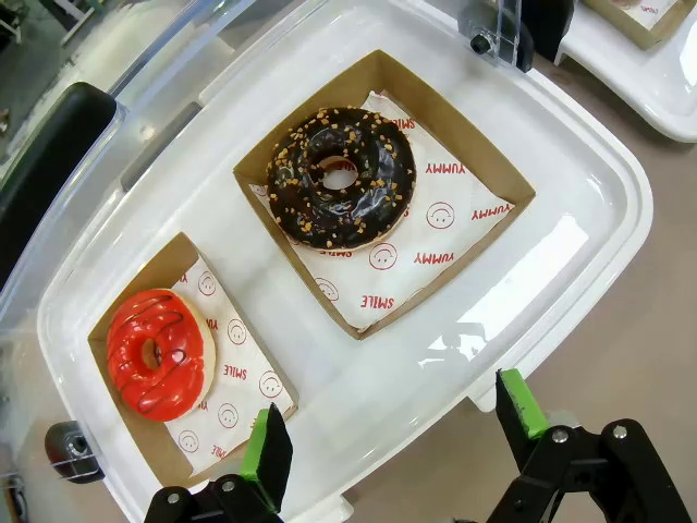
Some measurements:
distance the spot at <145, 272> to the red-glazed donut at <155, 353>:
2.3 inches
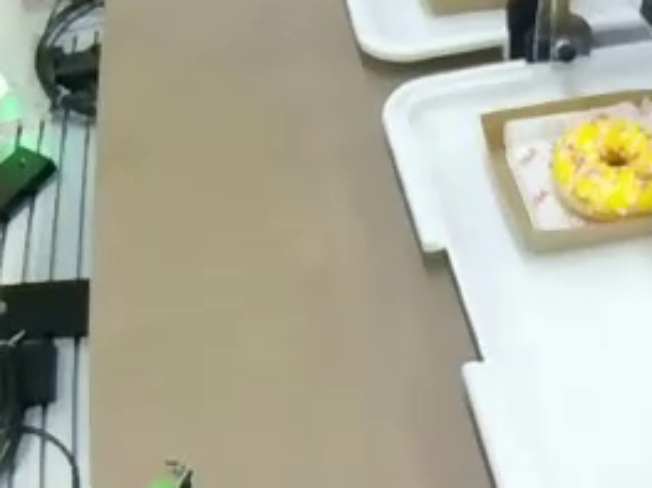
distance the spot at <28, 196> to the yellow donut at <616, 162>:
24.8 inches
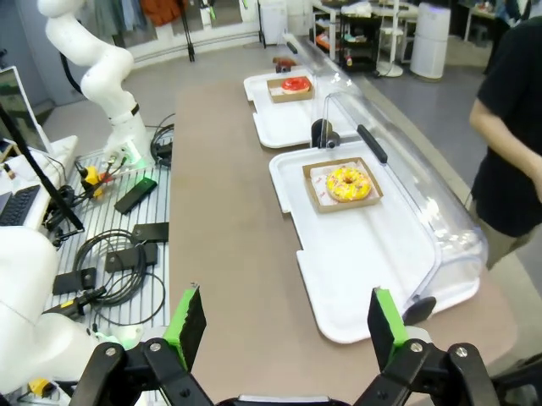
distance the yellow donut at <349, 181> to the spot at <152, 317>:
21.2 inches
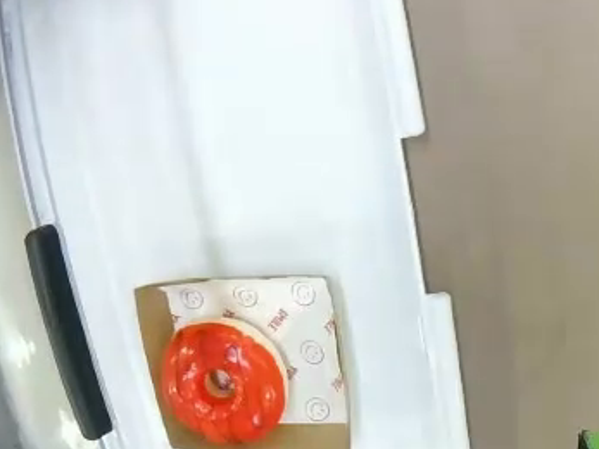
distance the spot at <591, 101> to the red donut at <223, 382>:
12.1 inches
